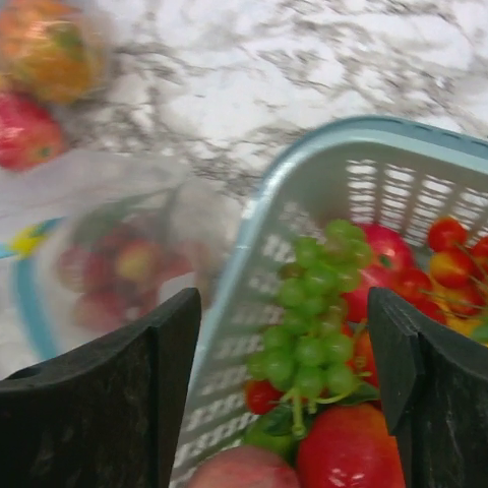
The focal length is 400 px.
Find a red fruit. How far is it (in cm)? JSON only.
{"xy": [18, 136], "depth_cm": 39.4}
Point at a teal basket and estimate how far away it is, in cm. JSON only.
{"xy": [398, 173], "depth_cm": 22.9}
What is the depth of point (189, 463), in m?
0.24
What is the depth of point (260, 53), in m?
0.43
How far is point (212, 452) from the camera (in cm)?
26.3
